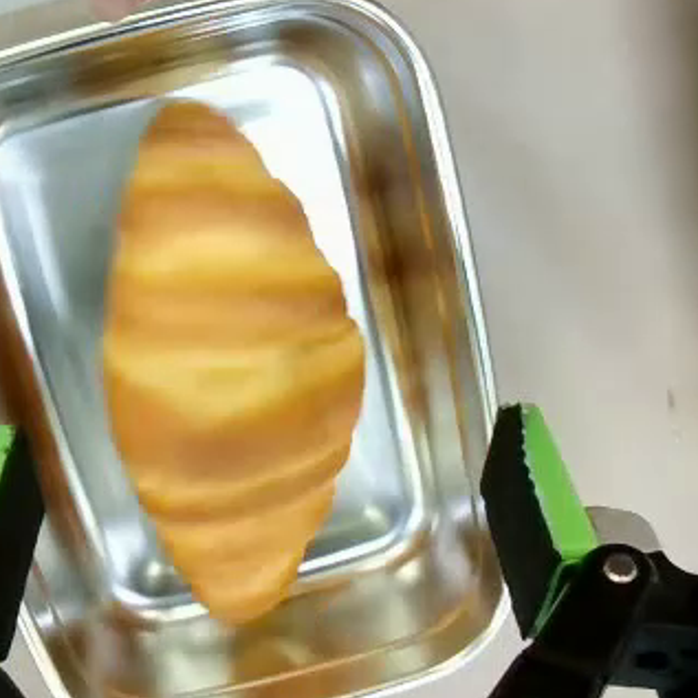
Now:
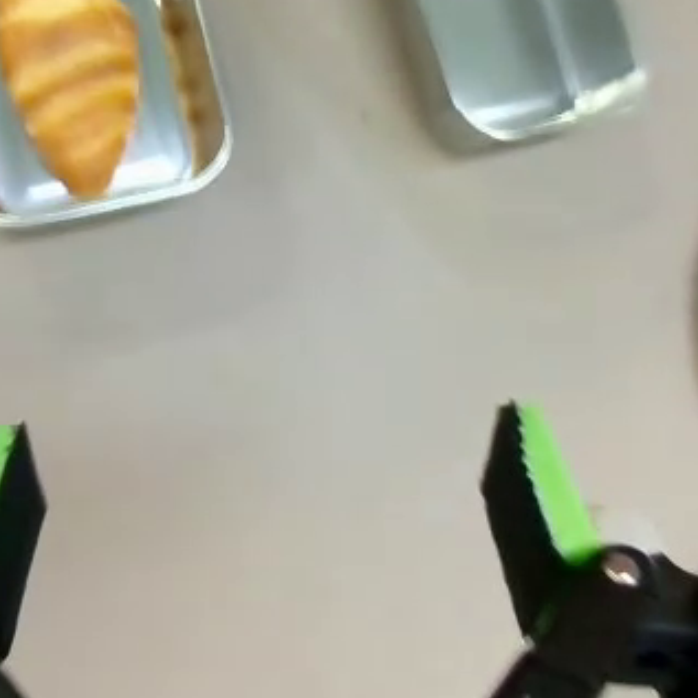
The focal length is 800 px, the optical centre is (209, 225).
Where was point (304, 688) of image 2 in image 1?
out of view
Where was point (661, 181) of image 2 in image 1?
out of view
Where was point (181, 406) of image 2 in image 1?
out of view
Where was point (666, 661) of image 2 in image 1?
on the gripper
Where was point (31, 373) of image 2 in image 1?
out of view
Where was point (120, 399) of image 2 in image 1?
out of view
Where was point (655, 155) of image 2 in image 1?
out of view
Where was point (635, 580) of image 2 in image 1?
on the gripper
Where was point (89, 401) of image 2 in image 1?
out of view
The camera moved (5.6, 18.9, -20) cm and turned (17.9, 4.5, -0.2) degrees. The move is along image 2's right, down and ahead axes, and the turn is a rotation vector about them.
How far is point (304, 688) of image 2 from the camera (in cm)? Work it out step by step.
Same point in image 1: out of view, so can't triangulate
Depth by eye ≈ 36.5 cm
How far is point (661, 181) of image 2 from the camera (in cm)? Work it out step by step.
Same point in image 1: out of view, so can't triangulate
Depth by eye ≈ 44.5 cm
